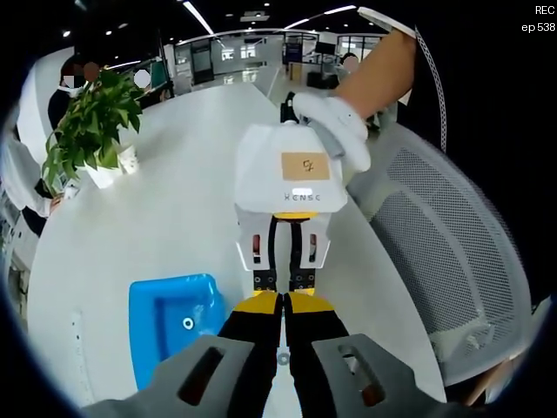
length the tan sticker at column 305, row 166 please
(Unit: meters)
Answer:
0.025
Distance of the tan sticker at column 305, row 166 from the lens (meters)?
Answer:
0.096
